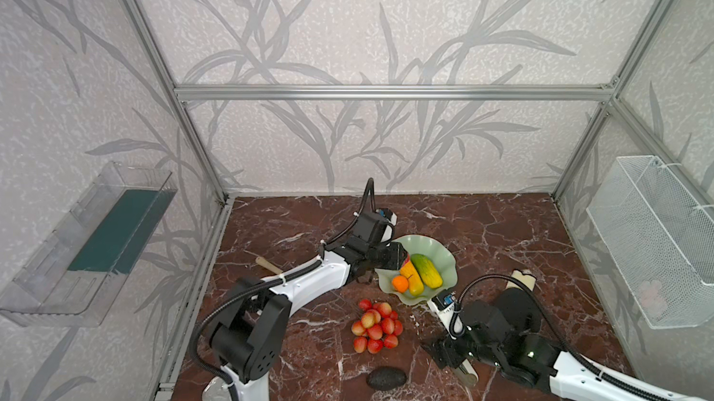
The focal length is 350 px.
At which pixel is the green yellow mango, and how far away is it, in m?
(430, 276), 0.978 m
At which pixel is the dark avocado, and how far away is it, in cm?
(382, 378), 80.1 cm
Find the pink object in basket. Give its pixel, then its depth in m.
(652, 297), 0.748 m
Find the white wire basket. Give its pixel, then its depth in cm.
(666, 278), 79.3 cm
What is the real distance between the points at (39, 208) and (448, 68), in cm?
92.7
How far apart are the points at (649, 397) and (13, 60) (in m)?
1.054
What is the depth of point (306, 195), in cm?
124.8
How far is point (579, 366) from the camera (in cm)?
53.3
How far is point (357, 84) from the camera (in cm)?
96.6
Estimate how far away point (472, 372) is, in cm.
83.9
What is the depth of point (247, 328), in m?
0.511
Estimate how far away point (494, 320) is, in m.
0.598
